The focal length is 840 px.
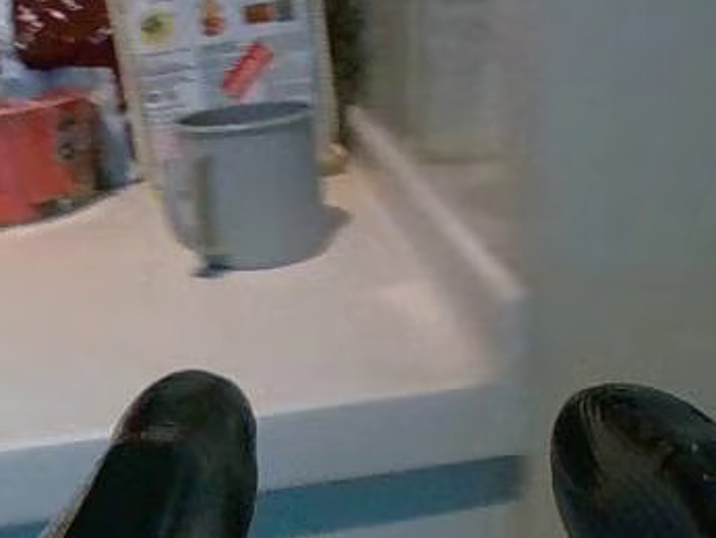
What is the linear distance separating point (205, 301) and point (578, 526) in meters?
0.341

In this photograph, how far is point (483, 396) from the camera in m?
0.325

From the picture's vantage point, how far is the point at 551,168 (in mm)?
295

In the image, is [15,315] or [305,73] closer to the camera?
[15,315]

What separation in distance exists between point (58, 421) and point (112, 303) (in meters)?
0.123

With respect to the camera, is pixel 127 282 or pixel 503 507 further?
pixel 127 282

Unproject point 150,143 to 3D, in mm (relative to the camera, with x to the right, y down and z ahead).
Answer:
(-148, -88, 604)

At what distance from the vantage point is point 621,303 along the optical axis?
31.8cm

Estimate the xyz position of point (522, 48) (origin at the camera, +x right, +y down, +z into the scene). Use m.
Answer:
(0.053, -0.071, 0.282)

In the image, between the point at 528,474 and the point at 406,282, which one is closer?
the point at 528,474

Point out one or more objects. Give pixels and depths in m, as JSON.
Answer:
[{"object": "white pillar", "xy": [652, 131], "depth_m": 0.295}, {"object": "carton", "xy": [218, 9], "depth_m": 0.580}]

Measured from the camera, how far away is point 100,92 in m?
0.651

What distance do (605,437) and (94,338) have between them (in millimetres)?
340

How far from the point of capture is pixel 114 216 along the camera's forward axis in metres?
0.592

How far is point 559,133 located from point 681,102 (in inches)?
1.68

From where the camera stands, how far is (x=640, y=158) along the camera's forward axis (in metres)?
0.298

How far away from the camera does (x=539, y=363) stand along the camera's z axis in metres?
0.323

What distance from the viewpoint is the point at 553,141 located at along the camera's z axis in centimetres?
29.1
